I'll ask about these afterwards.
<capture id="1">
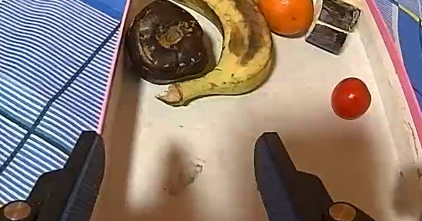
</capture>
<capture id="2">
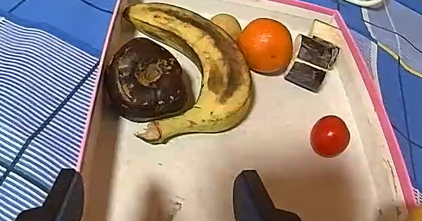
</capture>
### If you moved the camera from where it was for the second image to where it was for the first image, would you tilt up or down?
down

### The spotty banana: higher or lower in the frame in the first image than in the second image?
higher

